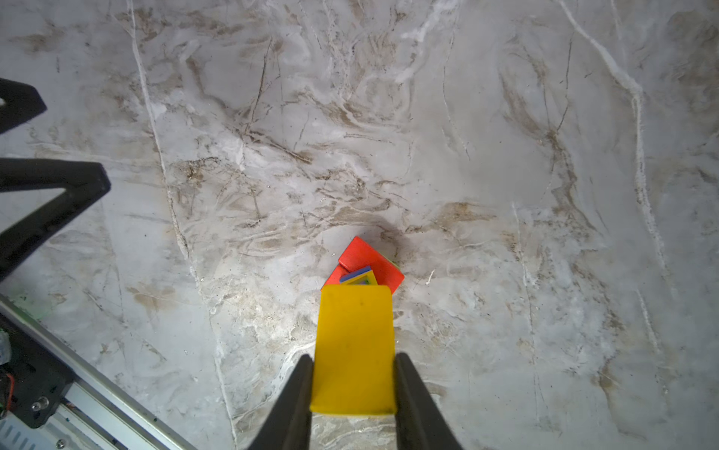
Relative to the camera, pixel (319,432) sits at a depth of 287 mm.
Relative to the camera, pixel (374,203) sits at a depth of 283 mm.
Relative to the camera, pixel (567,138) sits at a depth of 275 mm.
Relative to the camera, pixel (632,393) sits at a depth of 273 mm.
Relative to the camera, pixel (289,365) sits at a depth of 288 mm.
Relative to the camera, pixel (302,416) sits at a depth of 74 mm.
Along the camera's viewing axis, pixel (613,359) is 274 mm out.
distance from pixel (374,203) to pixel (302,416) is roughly 225 mm
